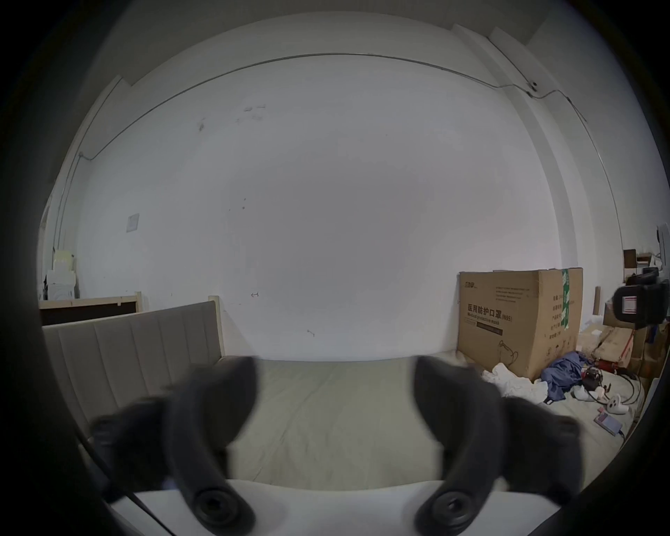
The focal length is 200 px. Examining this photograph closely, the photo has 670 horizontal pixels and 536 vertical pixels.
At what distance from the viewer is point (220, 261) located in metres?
1.137

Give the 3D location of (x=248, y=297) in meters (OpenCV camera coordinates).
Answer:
(-0.530, 0.177, 1.123)

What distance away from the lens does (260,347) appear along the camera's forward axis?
43.60 inches

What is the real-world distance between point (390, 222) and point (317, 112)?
1.000m

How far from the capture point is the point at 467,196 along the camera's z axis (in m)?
1.113

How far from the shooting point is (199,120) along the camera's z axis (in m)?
1.204

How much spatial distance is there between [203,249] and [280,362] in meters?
0.885

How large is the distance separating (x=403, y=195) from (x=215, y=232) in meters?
1.237

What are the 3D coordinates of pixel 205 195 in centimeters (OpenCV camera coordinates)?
(-93.3, -52.6, 116.2)

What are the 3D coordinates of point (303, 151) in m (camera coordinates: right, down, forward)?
(-0.212, -0.776, 1.154)

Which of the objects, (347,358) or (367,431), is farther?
(347,358)

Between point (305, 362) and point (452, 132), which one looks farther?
point (452, 132)

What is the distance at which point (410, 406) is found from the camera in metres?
0.585

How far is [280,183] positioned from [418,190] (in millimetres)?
876

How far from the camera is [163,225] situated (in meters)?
1.163

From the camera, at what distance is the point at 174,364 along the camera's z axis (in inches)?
24.77

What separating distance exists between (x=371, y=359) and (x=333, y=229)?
2.624 ft

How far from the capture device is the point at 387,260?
111.2 centimetres

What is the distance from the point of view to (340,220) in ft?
3.703

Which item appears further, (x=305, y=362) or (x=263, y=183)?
(x=263, y=183)

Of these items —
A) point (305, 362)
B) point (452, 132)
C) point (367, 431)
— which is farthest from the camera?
point (452, 132)

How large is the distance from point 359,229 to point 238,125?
50.93 inches

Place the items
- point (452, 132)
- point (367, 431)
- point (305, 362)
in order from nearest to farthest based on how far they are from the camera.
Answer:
point (367, 431) < point (305, 362) < point (452, 132)
